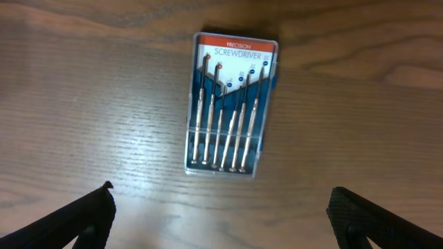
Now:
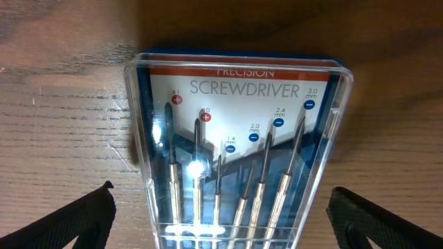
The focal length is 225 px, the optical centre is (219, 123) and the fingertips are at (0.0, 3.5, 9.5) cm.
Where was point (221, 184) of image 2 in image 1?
[224, 104]
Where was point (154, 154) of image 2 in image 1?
[194, 82]
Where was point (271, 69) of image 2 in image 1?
[249, 44]
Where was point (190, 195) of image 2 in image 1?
[208, 109]
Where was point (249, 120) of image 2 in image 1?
[239, 69]
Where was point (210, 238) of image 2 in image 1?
[215, 132]
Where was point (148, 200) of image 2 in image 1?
[188, 108]
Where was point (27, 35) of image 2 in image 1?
[150, 25]
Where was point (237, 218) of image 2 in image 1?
[232, 121]
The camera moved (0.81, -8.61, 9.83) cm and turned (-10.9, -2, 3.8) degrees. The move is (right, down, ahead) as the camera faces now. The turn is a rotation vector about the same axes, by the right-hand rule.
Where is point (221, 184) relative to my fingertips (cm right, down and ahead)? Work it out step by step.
Match in image 1: (224, 104)
Lens distortion: small
Corrected for the turn = (224, 104) rotated by (10.9, 2, -3.8) degrees = (229, 59)
Parallax in y = 59 - 184 = -125 px
Pixels from centre = 59 - 123 = -64 px
Depth = (focal length * move down - pixels from centre * move ahead) / parallax = (225 * (-8.61) - (-64) * 9.83) / (-125) = (-1937.25 - (-629.12)) / (-125) = -1308.13 / (-125) = 10.5 cm
Right of the camera = (x - centre x) * depth / focal length = (221 - 219) * 10.5 / 225 = 0.1 cm
Down from the camera = (y - centre y) * depth / focal length = (184 - 123) * 10.5 / 225 = 2.8 cm
From the fingertips = (right, down, depth) - fingertips = (0.1, 2.8, 10.5) - (0.0, 3.5, 9.5) = (0.1, -0.7, 1.0) cm
Between the fingers? maybe
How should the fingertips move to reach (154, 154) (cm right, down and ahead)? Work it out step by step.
Match in image 1: (194, 82)
Lens distortion: small
Corrected for the turn = (194, 82) rotated by (10.9, 2, -3.8) degrees = (197, 37)
Parallax in y = 37 - 154 = -117 px
Pixels from centre = 37 - 123 = -86 px
Depth = (focal length * move down - pixels from centre * move ahead) / parallax = (225 * (-8.61) - (-86) * 9.83) / (-117) = (-1937.25 - (-845.38)) / (-117) = -1091.87 / (-117) = 9.3 cm
Right of the camera = (x - centre x) * depth / focal length = (154 - 219) * 9.3 / 225 = -2.7 cm
Down from the camera = (y - centre y) * depth / focal length = (154 - 123) * 9.3 / 225 = 1.3 cm
From the fingertips = (right, down, depth) - fingertips = (-2.7, 1.3, 9.3) - (0.0, 3.5, 9.5) = (-2.7, -2.2, -0.2) cm
Between the fingers? no
